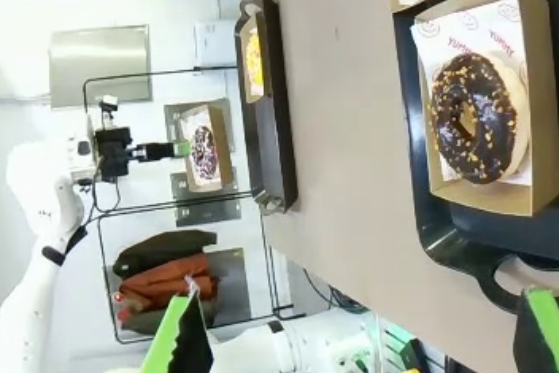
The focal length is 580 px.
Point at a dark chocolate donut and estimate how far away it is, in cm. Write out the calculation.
Pixel: (467, 84)
Edge pixels: (462, 54), (487, 183)
Size in the image = sqrt((487 - 462)**2 + (183 - 54)**2) = 131 px
Actual size ~ 9.1 cm
Depth = focal length * actual size / size in the image = 580 * 9.1 / 131 = 40.3 cm
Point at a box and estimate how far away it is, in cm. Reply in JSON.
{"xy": [496, 197], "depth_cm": 39.0}
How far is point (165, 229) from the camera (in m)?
4.219
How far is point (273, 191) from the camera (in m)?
1.112
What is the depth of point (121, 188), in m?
4.101
